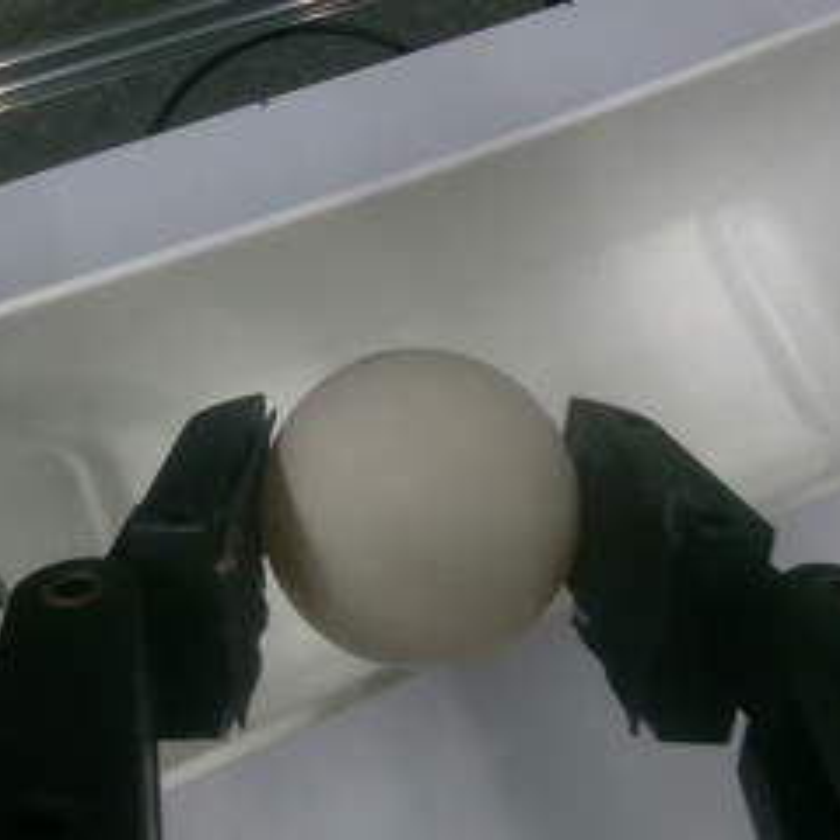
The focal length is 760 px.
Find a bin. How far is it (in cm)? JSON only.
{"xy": [649, 225], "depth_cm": 25.8}
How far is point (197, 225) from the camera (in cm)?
26.8
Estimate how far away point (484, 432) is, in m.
0.092
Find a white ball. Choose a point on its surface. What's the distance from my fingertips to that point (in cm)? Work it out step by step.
Where the fingertips would meet: at (398, 463), depth ≈ 11.2 cm
White ball: at (421, 505), depth ≈ 8.7 cm
Ahead = object depth - fingertip depth = 8.7 - 11.2 = -2.5 cm
Right of the fingertips ≈ 0.1 cm
Down from the fingertips ≈ 0.3 cm
Straight-line distance = sqrt(ahead^2 + right^2 + down^2) = sqrt((-2.5)^2 + 0.1^2 + 0.3^2) = 2.5 cm
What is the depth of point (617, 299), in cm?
25.6
